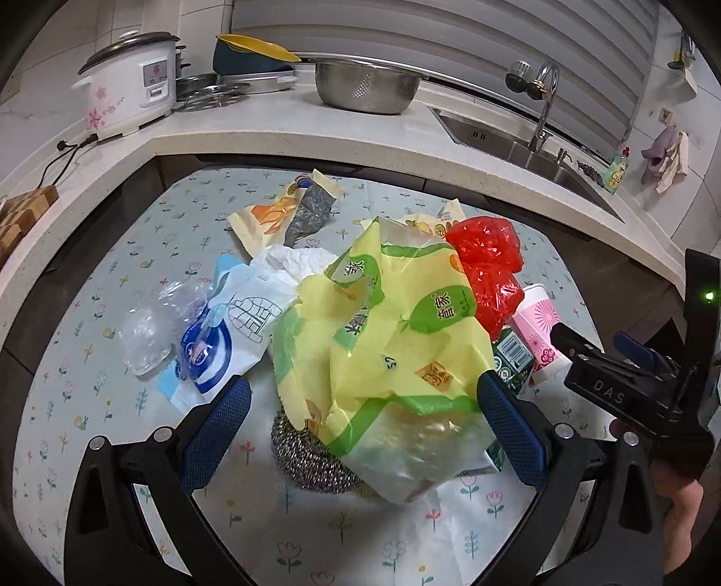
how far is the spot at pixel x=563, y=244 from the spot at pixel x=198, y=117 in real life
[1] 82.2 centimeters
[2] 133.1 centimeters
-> 1
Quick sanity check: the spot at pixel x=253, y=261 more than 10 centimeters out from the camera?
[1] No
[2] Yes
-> 2
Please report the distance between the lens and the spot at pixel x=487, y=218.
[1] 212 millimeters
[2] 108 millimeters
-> 1
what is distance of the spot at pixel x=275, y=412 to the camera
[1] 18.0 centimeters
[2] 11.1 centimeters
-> 1
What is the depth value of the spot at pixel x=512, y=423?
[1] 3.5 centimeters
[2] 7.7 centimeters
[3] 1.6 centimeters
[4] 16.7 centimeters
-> 2
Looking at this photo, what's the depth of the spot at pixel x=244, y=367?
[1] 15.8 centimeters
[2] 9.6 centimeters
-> 1
